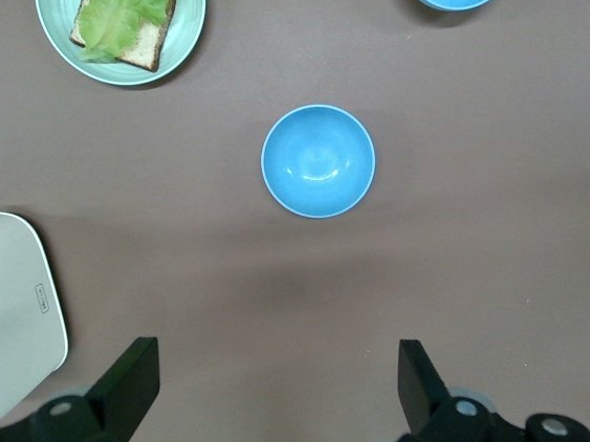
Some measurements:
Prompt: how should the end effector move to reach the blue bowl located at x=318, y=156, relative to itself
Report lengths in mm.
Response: right by 25, then up by 80, then forward by 368

